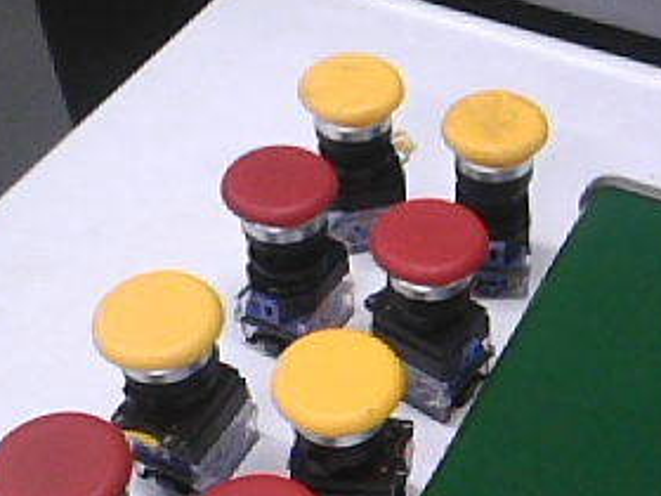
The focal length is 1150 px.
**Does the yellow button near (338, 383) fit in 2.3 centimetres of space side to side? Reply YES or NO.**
NO

